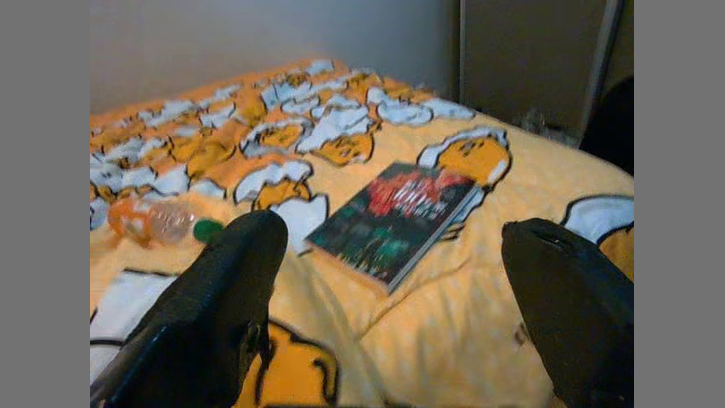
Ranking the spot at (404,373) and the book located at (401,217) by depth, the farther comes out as the book located at (401,217).
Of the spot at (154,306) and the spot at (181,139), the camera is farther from the spot at (181,139).
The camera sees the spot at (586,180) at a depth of 0.457 m.
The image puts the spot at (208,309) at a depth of 0.060 m.
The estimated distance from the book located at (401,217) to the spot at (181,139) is 0.654 m.
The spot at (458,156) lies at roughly 0.533 m from the camera.
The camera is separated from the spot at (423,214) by 0.431 m.
